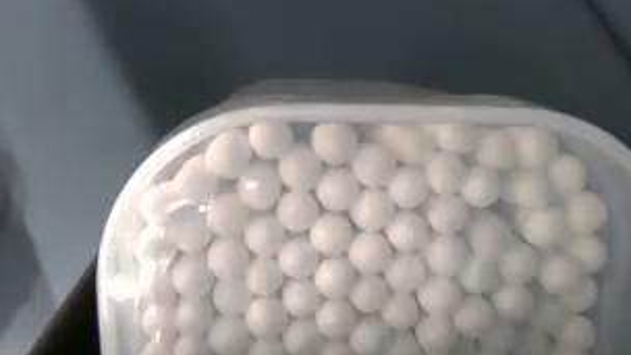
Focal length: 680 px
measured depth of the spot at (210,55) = 23 cm
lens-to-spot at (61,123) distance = 21 cm
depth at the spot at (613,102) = 23 cm
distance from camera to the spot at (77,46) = 22 cm
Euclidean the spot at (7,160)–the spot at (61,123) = 2 cm
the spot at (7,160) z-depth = 20 cm
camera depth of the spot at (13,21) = 22 cm
